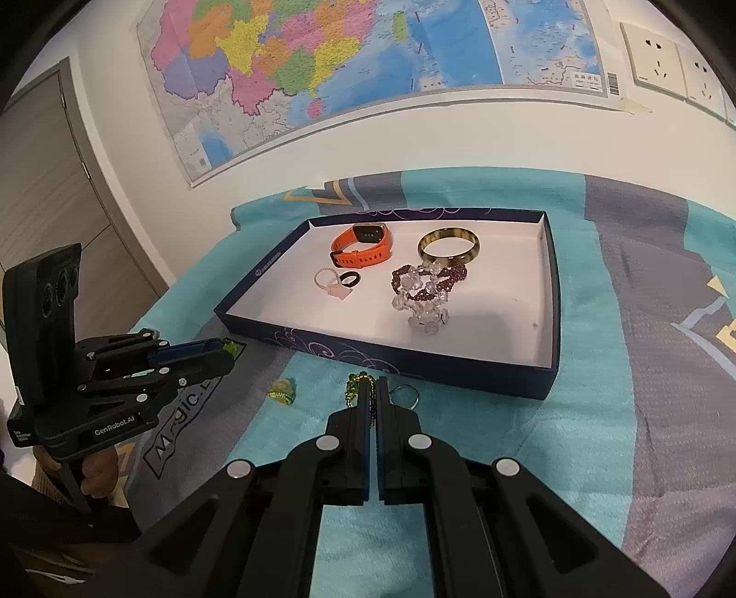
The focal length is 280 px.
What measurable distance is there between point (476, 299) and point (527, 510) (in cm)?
17.9

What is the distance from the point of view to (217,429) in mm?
190

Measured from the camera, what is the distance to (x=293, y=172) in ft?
1.505

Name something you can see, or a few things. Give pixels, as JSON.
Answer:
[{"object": "beaded chain", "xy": [354, 389]}]

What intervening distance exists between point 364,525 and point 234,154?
0.652 m

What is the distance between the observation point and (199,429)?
194mm

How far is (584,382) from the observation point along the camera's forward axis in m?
0.134

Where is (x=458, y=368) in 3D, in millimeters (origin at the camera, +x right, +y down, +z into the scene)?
(49, 28, 149)

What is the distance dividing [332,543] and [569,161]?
1.426ft

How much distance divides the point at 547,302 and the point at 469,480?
17.1 centimetres

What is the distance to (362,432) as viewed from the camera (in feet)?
0.286

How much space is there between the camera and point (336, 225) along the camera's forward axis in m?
0.352

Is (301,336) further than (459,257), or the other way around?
(459,257)

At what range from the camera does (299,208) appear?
0.487 metres

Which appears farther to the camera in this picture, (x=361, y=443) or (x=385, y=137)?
(x=385, y=137)

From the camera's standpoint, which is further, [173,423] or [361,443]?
[173,423]

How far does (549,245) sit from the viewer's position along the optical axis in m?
0.194

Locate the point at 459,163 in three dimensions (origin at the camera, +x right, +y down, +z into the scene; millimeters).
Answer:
(122, -209, 327)
